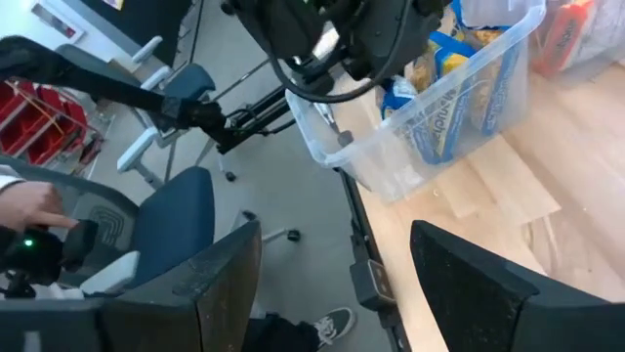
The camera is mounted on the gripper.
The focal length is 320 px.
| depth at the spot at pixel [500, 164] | 371 mm |
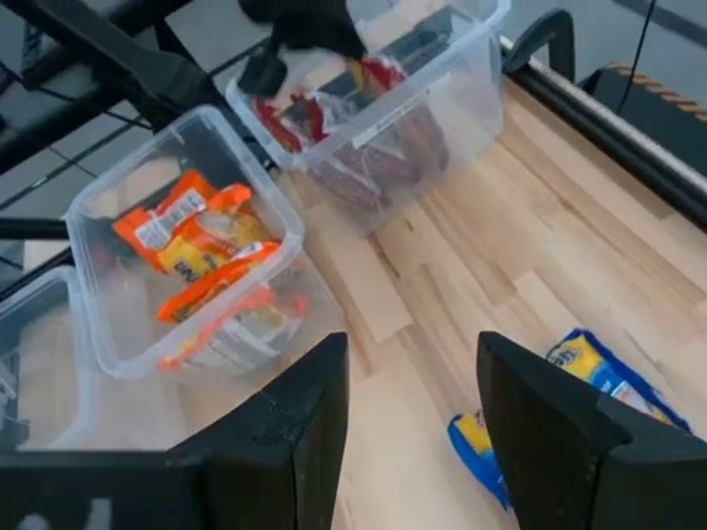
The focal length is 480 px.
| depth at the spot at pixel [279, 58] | 415 mm |
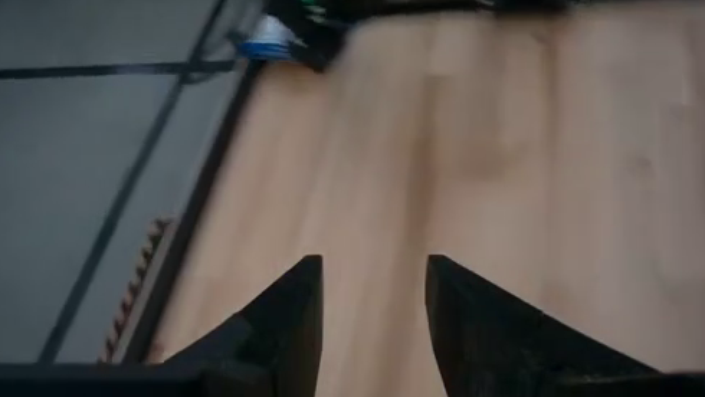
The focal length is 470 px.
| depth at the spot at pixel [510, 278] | 440 mm |
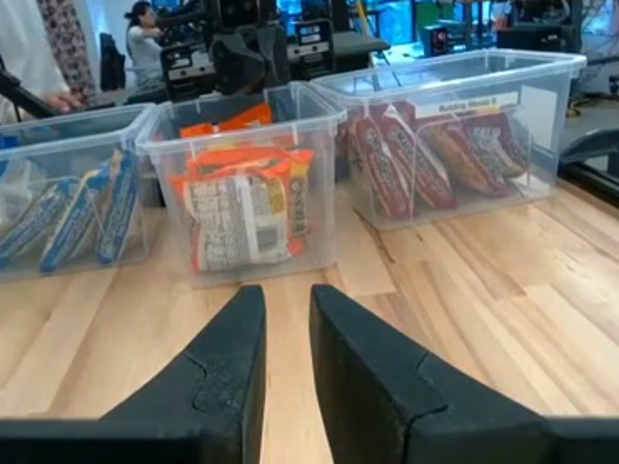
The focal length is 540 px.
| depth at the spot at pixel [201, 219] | 456 mm |
